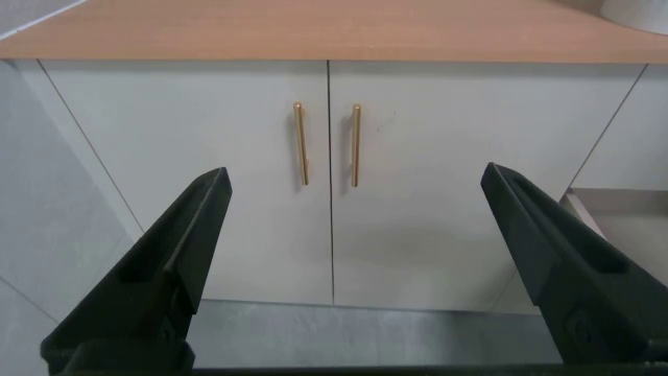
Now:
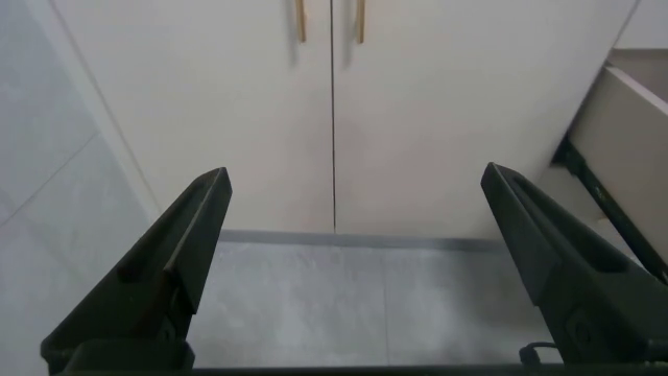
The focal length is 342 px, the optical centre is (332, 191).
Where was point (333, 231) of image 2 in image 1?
[331, 301]
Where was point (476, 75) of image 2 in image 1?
[455, 202]
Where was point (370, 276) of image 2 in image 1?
[365, 339]
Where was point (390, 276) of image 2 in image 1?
[384, 339]
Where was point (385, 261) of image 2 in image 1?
[379, 323]
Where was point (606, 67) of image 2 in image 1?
[567, 193]
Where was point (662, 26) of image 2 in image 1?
[609, 174]
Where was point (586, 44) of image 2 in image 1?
[548, 184]
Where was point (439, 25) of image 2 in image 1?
[422, 170]
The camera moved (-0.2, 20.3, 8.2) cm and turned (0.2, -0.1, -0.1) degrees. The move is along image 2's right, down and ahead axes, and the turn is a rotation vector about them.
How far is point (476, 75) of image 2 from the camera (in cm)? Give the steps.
In image 1: (455, 202)
Lens distortion: small
Corrected for the turn = (455, 202) rotated by (-0.2, 0.1, 0.1) degrees = (456, 203)
Parallax in y = 203 − 75 = 128 px
Pixels from centre = 203 − 191 = 12 px
Depth = (focal length × move down − pixels from centre × move ahead) / parallax = (342 × 20.3 − 12 × 8.2) / 128 = (6942.6 − 98.4) / 128 = 6844.2 / 128 = 53.5 cm
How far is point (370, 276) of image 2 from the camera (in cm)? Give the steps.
In image 1: (365, 339)
Lens distortion: small
Corrected for the turn = (365, 339) rotated by (-0.2, 0.1, 0.1) degrees = (365, 341)
Parallax in y = 341 − 276 = 65 px
Pixels from centre = 341 − 191 = 150 px
Depth = (focal length × move down − pixels from centre × move ahead) / parallax = (342 × 20.3 − 150 × 8.2) / 65 = (6942.6 − 1230) / 65 = 5712.6 / 65 = 87.9 cm
